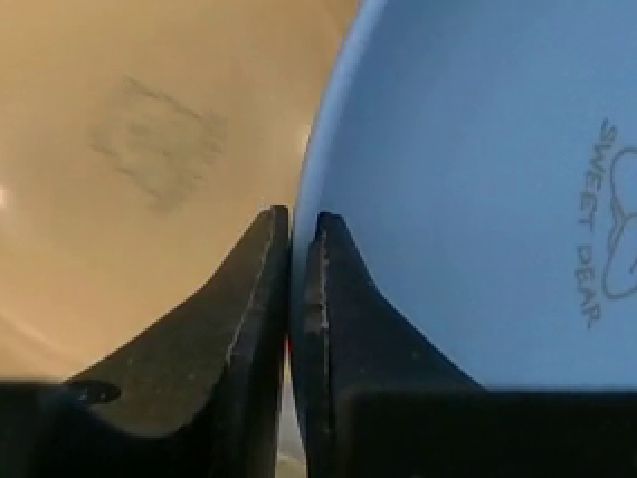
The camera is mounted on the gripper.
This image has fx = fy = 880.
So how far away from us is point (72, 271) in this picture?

~32.9cm

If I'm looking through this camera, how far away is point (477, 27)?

~14.9cm

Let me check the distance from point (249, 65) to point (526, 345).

~17.8cm

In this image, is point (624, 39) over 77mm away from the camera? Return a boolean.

true

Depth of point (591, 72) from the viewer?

~16.3cm

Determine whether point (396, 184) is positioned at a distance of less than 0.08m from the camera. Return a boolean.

false

